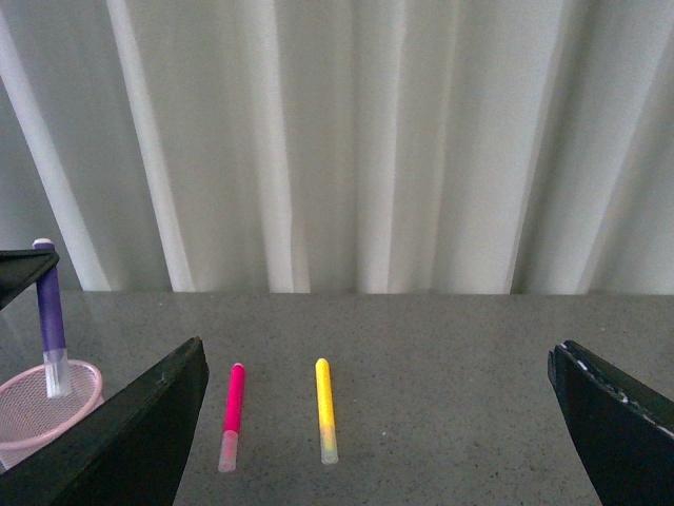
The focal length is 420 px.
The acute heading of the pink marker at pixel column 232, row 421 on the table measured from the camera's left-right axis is 84°.
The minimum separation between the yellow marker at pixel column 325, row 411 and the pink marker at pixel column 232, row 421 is 3.1 inches.
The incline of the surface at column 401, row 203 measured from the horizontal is 89°.
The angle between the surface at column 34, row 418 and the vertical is 37°.
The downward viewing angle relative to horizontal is 28°.
